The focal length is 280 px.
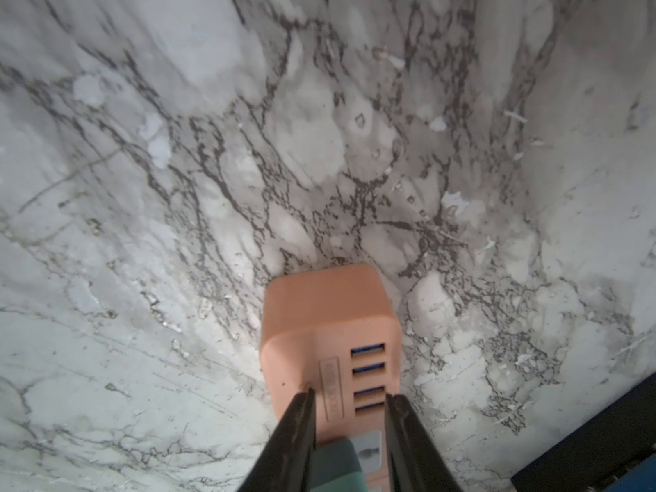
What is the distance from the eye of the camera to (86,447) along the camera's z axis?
0.464ft

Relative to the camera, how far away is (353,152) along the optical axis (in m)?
0.096

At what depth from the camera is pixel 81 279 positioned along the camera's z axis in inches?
4.07

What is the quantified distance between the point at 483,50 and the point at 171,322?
0.147 m

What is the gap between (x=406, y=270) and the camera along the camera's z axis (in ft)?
0.397

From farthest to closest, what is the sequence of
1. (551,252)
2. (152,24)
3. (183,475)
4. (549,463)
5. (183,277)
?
(549,463) > (183,475) > (551,252) > (183,277) > (152,24)

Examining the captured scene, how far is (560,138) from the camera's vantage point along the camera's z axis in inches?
4.06

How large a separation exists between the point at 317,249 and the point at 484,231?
0.242 ft

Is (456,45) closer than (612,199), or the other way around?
(456,45)

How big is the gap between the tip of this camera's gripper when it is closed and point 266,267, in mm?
56

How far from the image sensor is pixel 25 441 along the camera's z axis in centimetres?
13.4

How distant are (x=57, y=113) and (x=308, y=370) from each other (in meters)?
0.100

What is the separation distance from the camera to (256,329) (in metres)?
0.124

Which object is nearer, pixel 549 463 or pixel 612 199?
pixel 612 199

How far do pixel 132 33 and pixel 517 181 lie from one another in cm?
13.5

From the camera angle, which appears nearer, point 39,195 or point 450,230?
point 39,195

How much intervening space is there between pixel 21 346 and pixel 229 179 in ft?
0.333

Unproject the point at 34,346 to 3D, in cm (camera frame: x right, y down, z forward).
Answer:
(-11.1, 3.6, 11.3)

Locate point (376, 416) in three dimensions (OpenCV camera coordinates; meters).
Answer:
(0.020, 0.064, 0.108)

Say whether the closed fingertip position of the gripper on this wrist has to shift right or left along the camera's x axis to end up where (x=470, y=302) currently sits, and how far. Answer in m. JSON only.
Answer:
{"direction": "right", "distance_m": 0.066}

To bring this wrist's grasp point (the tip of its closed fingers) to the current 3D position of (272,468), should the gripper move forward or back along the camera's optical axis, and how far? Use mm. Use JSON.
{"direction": "back", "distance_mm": 31}

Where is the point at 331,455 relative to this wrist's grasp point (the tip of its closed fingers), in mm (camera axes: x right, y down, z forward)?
(-6, 25, 13)

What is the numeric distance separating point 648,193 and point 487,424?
168 millimetres

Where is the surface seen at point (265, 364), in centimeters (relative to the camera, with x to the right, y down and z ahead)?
(-2.0, 3.6, 9.0)

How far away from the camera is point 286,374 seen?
92 millimetres

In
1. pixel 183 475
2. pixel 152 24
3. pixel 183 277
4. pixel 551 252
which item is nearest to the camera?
pixel 152 24

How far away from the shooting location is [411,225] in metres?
0.111
